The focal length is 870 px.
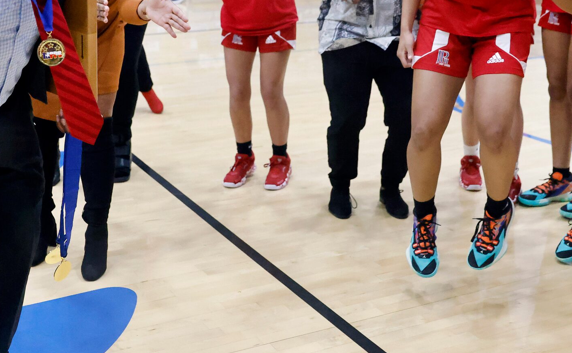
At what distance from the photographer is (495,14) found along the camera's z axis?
3280mm

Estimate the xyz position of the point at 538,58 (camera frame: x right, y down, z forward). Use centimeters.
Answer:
(242, -113, 820)

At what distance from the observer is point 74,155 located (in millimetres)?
2677

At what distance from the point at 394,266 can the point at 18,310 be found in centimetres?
163

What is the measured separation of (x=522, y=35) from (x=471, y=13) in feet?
0.70

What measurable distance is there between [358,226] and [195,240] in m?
0.77

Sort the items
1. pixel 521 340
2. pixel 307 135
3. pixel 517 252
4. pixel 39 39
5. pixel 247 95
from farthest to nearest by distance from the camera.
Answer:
pixel 307 135, pixel 247 95, pixel 517 252, pixel 521 340, pixel 39 39

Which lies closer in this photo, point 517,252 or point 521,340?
point 521,340

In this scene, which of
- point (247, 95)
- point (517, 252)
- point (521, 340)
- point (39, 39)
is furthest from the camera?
point (247, 95)

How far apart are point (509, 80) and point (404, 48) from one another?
0.48 meters

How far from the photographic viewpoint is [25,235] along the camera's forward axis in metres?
2.48

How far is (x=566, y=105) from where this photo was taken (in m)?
4.11

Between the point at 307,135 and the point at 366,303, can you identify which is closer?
the point at 366,303

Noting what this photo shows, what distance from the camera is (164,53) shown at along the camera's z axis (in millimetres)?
8207

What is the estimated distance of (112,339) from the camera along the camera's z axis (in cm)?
312

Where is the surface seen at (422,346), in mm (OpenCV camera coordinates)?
(472, 583, 3018)

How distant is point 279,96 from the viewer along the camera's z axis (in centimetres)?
450

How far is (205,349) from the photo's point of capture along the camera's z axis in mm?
3036

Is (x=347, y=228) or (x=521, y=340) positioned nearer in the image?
(x=521, y=340)

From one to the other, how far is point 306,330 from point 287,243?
841mm

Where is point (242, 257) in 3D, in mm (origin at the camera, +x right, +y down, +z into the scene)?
(-181, 346, 3780)

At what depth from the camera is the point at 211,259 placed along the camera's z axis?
3768 millimetres

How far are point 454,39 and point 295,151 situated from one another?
2.06 meters
